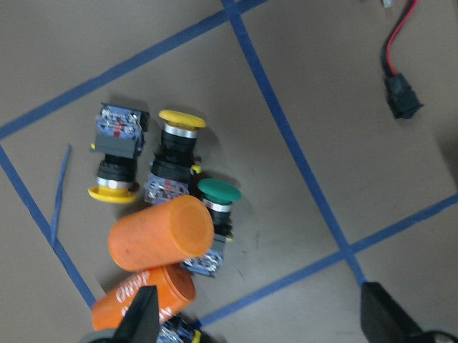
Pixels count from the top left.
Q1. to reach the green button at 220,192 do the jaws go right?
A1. No.

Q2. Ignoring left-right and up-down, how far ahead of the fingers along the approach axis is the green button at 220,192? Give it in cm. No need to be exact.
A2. 12 centimeters.

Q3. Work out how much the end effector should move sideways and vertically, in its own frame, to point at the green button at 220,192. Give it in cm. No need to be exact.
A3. 2 centimeters left / 3 centimeters up.

